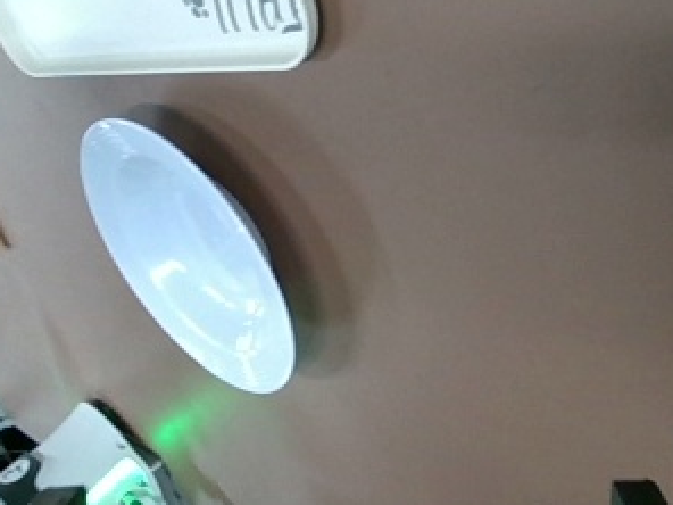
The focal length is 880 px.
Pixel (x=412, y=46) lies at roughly 388 mm from the camera.
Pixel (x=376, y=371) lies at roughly 575 mm from the camera.
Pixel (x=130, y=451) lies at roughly 1079 mm from the camera.
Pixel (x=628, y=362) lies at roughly 400 mm from the camera.
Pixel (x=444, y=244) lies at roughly 451 mm from the camera.
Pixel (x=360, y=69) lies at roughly 424 mm from the camera.
